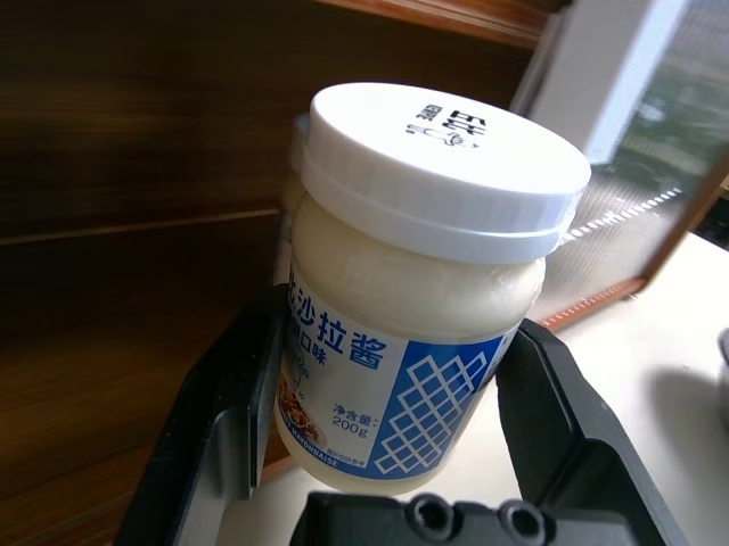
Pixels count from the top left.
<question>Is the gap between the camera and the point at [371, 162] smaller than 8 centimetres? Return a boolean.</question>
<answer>True</answer>
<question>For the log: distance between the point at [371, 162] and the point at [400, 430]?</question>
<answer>About 5.5 centimetres.</answer>
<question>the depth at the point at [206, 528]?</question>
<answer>About 6.5 centimetres.</answer>
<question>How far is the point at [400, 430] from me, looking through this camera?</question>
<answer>About 9.0 centimetres.</answer>
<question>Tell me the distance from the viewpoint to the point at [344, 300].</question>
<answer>About 7.5 centimetres.</answer>
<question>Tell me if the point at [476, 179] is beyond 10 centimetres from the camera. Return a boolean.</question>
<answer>False</answer>
